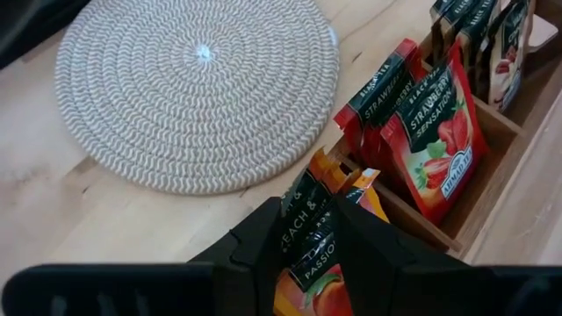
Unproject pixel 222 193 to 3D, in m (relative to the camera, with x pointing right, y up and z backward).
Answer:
(-0.037, -0.020, -0.177)

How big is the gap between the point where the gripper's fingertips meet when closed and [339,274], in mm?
29

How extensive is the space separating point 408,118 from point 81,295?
0.391ft

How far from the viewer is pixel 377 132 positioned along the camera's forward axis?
12.2cm

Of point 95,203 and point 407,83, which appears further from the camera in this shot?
point 95,203

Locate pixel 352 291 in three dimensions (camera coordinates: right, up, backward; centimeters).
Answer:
(2.1, -3.9, -8.5)

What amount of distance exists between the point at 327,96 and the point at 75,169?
169mm

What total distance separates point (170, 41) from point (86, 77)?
61 mm

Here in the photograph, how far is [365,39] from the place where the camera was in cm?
22.5

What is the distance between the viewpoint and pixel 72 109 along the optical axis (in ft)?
0.59

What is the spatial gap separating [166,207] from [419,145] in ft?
0.47

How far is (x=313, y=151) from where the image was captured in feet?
0.62

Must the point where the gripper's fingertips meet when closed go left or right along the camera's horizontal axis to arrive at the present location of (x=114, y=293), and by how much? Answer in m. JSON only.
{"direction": "left", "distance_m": 0.031}

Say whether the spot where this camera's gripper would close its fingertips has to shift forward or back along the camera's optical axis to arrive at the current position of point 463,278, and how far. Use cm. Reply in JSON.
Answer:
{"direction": "back", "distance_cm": 7.0}

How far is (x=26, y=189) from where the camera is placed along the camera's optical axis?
0.17 metres

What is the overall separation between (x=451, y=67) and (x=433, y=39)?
2.3 cm

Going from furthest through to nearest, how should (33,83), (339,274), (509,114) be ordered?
(33,83) > (509,114) > (339,274)

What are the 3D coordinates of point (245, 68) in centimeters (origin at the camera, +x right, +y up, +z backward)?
(-2.6, 6.5, -20.0)

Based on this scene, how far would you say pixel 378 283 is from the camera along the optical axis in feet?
0.22

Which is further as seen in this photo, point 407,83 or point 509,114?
point 509,114

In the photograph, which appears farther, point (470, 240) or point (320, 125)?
point (320, 125)

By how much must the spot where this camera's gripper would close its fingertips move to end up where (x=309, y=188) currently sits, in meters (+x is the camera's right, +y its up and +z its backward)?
(0.001, 0.008, -0.004)

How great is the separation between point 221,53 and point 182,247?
133 millimetres

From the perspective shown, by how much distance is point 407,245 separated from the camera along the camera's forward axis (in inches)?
2.62

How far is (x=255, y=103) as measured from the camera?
7.58 inches

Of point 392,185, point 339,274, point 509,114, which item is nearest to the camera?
point 339,274

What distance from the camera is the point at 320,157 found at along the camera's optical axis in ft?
0.38
